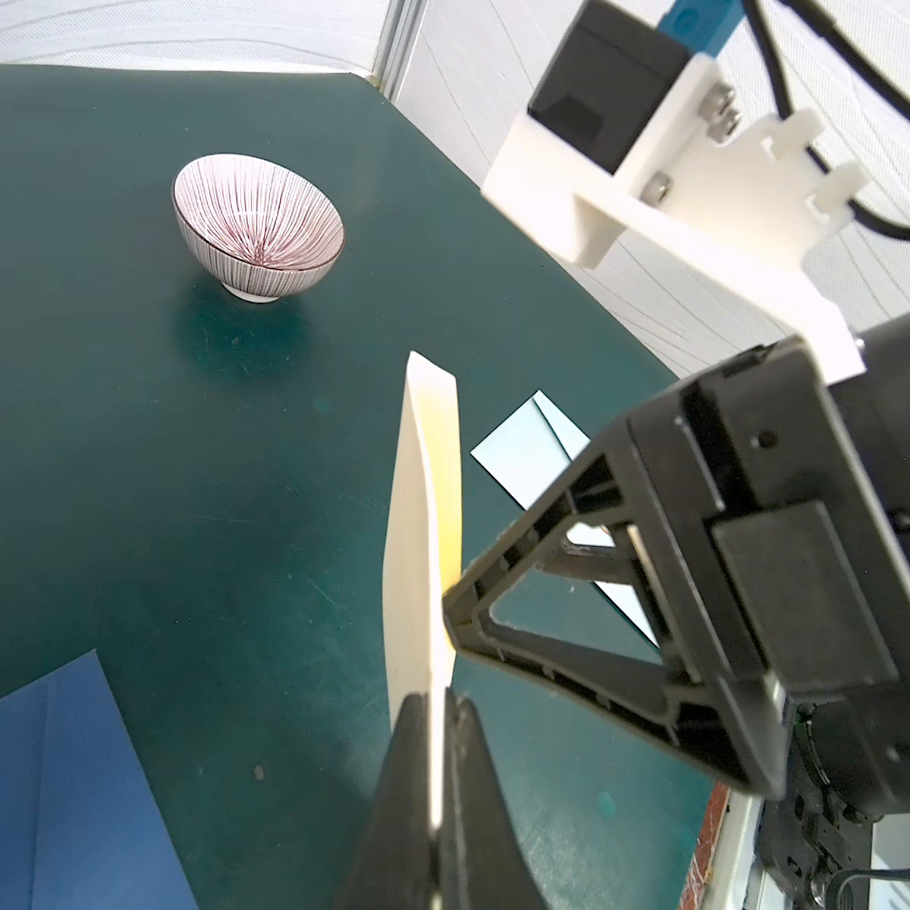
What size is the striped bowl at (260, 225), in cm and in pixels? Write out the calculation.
True span ~ 11.3 cm
Edge pixels: (194, 161), (315, 282)
Span in pixels = sqrt((315 - 194)**2 + (282 - 161)**2) = 171 px
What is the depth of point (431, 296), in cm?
46.7
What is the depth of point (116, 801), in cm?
20.2
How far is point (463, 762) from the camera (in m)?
0.08
